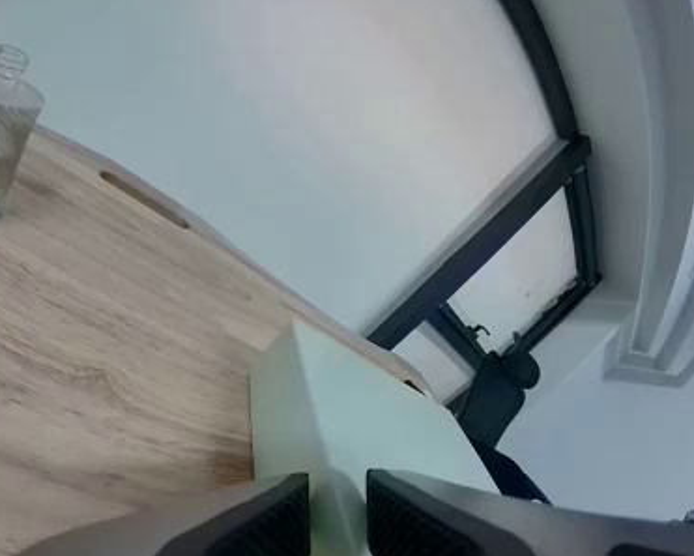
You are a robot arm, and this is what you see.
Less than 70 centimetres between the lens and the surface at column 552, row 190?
no
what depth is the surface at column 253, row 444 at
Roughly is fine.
Maybe 14 centimetres.
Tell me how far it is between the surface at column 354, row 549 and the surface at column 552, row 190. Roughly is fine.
It's about 121 centimetres.
